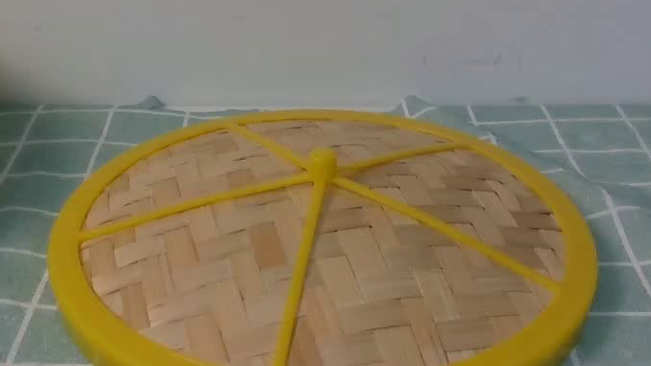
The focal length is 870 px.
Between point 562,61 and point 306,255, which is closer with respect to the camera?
point 306,255

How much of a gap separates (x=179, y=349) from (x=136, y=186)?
0.429ft

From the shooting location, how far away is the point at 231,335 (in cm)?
34.5

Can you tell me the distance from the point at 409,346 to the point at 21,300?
181 mm

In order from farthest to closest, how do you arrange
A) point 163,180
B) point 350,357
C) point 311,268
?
point 163,180 → point 311,268 → point 350,357

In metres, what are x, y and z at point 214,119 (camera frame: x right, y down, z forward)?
(-0.071, -0.040, 0.565)

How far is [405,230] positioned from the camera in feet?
1.298

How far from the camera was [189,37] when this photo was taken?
0.564 metres

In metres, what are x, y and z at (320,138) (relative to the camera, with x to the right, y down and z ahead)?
(-0.003, -0.025, 0.485)

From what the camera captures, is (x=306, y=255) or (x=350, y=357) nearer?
(x=350, y=357)

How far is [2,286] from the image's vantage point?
0.403m

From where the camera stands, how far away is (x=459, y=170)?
45.0 centimetres

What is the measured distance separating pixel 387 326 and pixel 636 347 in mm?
109

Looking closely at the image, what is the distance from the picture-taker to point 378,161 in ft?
1.465

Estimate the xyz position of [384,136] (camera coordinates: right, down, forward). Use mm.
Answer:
(33, -26, 492)

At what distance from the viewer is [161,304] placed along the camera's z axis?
362 millimetres

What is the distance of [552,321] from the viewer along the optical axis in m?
0.356

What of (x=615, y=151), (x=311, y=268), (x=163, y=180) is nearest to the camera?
(x=311, y=268)

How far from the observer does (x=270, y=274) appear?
0.369m

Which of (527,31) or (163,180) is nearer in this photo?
(163,180)

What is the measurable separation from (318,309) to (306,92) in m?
0.255

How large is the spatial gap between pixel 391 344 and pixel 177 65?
29.6 cm

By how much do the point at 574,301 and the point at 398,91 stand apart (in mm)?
249
